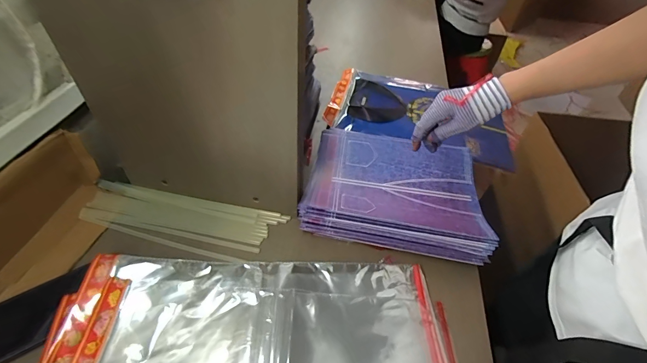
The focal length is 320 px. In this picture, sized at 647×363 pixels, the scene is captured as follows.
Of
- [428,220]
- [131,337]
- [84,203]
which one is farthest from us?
[84,203]

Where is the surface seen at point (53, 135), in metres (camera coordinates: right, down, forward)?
(-0.386, -0.065, 0.453)

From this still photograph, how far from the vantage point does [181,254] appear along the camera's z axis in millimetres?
476

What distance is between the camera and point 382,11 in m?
1.52

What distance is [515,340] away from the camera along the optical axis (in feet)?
2.12

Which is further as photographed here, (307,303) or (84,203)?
(84,203)

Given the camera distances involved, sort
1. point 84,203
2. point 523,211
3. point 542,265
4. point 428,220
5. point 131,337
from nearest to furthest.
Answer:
point 131,337, point 428,220, point 84,203, point 542,265, point 523,211

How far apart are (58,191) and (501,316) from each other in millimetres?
874

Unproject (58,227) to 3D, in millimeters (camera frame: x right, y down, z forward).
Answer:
(-416, 72, 498)

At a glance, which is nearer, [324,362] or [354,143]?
[324,362]

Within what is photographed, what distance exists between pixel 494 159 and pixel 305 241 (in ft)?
1.48

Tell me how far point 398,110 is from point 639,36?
0.45 metres

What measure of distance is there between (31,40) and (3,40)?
2.8cm

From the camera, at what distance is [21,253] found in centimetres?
46.6

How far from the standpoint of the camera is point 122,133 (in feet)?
1.97

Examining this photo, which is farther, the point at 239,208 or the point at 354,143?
the point at 354,143

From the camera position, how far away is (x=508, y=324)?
2.213ft

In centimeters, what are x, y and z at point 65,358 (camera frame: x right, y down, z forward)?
(-29.9, 20.6, 36.7)

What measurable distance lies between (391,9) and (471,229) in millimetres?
1370

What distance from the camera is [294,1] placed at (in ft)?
1.16

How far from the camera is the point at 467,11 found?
5.114ft

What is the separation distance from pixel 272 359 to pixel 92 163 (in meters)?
0.43

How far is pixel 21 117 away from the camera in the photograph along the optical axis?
1.387 feet
